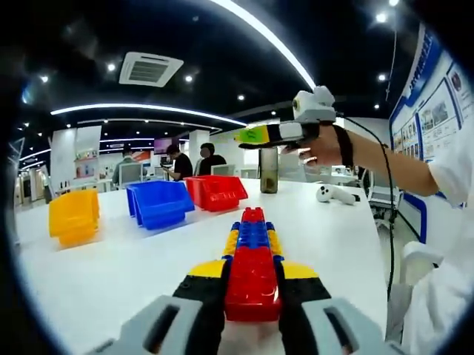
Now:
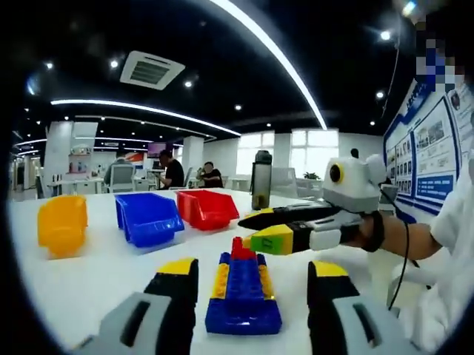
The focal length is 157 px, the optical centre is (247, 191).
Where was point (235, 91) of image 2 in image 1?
[236, 81]
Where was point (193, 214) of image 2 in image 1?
[203, 196]
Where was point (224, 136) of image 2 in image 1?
[229, 127]
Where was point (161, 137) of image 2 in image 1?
[166, 133]
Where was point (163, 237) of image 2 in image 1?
[174, 218]
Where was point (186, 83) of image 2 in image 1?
[186, 78]
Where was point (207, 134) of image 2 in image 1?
[212, 126]
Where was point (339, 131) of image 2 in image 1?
[344, 115]
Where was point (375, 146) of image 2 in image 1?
[381, 129]
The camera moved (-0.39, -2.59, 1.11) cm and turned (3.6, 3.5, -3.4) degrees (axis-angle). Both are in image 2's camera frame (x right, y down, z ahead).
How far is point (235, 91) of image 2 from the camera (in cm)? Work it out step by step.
In image 1: (236, 81)
Lens distortion: too large to triangulate
Depth by eye ≈ 300.5 cm
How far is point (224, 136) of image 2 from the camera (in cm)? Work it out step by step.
In image 1: (229, 127)
Lens distortion: small
Without the rotation = (229, 127) rotated by (-3.6, -3.5, 3.4) degrees = (223, 137)
Disparity in x = 223 - 224 = -1 px, too small to triangulate
Depth by eye ≈ 605.6 cm
